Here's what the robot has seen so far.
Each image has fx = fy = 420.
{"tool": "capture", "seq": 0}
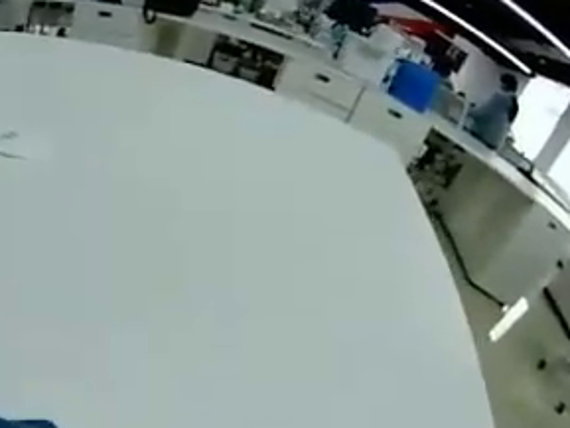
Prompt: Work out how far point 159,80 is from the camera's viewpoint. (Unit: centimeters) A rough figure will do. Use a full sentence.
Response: From the lens, point 159,80 is about 67 cm away.

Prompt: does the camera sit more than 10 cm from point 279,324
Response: yep

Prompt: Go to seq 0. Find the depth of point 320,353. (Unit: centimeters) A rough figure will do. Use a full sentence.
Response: The range from the camera to point 320,353 is 25 cm.

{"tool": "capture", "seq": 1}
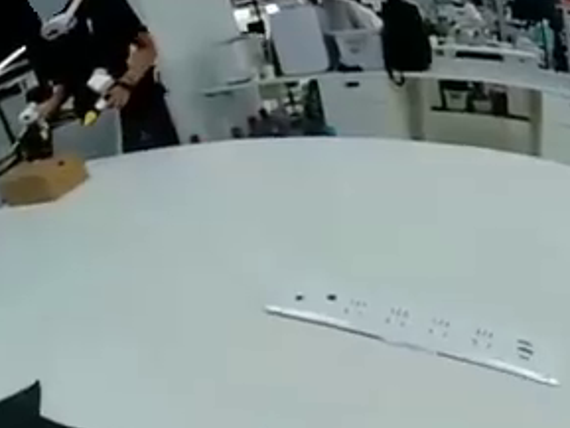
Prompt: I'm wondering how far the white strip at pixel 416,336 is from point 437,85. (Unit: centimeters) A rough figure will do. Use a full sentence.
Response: Point 437,85 and the white strip at pixel 416,336 are 444 cm apart.

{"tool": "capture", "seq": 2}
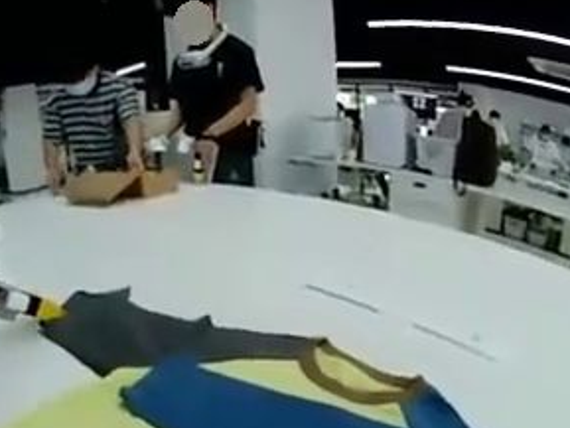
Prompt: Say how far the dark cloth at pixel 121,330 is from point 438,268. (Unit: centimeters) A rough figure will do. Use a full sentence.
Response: Taking depth into account, the dark cloth at pixel 121,330 and point 438,268 are 55 cm apart.

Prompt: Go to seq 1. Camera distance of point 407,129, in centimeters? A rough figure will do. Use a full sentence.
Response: In camera coordinates, point 407,129 has a depth of 236 cm.

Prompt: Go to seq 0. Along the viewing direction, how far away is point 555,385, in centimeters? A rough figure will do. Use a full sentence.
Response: The distance between the camera and point 555,385 comes out to 209 cm.

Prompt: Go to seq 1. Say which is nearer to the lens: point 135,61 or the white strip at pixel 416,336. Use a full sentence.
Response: From the camera's viewpoint, the closer of point 135,61 and the white strip at pixel 416,336 is the white strip at pixel 416,336.

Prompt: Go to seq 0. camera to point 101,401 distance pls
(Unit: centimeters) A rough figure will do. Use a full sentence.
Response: By my estimate, point 101,401 is 16 cm from the camera.

